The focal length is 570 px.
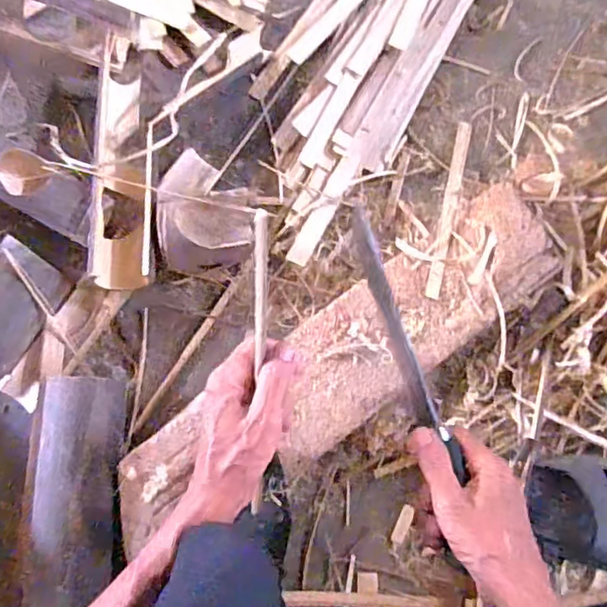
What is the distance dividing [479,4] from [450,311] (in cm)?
41.5

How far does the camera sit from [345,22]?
705 millimetres

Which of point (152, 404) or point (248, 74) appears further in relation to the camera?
point (248, 74)

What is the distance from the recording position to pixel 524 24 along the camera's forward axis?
72.6 cm

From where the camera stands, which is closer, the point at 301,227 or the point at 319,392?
the point at 319,392

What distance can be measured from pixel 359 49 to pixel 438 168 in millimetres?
168

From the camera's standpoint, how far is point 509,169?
0.680m

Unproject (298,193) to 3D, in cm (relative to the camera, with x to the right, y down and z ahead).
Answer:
(-0.6, -12.8, 66.3)

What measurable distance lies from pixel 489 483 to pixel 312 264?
320 mm

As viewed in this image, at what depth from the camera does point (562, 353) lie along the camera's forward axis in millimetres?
630

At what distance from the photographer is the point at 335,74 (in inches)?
26.26

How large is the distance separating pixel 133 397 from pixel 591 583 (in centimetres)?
51.7

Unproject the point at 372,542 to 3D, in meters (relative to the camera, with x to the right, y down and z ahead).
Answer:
(0.074, 0.255, 0.609)

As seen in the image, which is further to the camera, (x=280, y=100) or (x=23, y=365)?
(x=280, y=100)

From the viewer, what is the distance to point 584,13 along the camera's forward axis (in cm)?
72.3

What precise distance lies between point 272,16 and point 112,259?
0.370 metres

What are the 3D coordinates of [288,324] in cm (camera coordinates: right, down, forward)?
(-1.7, 2.3, 64.5)

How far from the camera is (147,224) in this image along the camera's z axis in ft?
1.999

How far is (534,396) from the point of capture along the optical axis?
62.0 centimetres

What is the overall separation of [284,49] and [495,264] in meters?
0.370

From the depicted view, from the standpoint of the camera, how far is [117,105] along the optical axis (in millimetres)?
666
